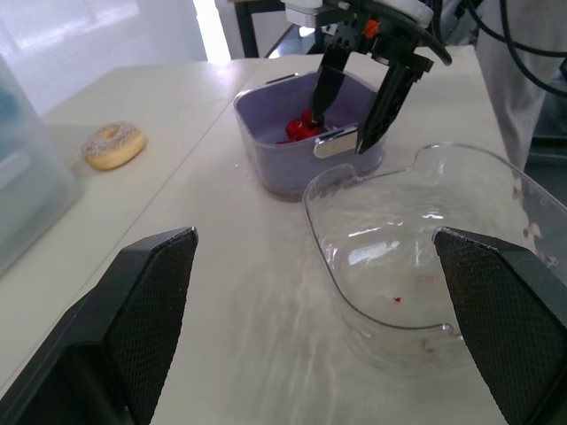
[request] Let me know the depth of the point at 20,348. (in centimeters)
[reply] 28.1cm
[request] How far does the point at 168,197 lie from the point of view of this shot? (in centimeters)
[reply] 40.6cm
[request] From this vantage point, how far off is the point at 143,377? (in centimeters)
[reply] 6.6cm
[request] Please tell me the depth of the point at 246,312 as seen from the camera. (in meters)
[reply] 0.273m
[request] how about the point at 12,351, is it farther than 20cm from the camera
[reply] yes
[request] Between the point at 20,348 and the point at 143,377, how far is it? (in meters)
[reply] 0.296m
